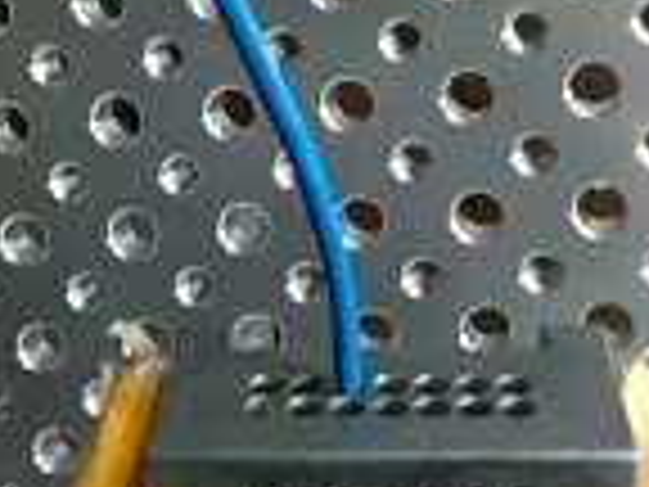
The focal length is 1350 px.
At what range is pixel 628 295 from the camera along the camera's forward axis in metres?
0.22

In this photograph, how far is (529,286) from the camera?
0.23 metres

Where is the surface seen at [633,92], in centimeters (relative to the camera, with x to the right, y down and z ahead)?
(4.9, -2.4, 21.4)

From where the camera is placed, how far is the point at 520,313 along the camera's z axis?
0.745 feet

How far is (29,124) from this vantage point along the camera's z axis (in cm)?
23.4

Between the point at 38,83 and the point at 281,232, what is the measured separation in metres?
0.05

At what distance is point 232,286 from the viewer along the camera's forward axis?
0.24 m

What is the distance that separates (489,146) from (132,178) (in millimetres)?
61

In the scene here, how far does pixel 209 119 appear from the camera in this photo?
0.23m

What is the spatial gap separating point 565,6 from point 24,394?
0.12 meters

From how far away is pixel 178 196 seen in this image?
23.3 cm

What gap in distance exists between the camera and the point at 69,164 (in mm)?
235

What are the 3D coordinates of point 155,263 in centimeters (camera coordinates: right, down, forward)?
(-2.9, 0.4, 23.7)

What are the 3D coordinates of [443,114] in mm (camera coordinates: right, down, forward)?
(20, -21, 221)

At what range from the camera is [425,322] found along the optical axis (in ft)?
0.76

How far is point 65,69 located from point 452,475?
0.14 metres

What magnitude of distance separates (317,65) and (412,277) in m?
0.04

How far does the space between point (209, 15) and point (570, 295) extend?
7.6cm
